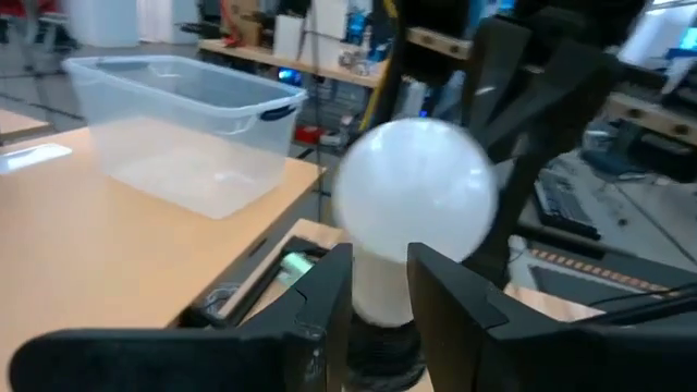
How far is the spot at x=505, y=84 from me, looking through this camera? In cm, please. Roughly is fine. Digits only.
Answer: 20
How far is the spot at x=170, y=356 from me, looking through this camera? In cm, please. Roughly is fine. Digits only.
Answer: 4
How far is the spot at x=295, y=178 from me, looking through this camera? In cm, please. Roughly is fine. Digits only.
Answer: 102
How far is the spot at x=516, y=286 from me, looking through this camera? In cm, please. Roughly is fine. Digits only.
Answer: 81
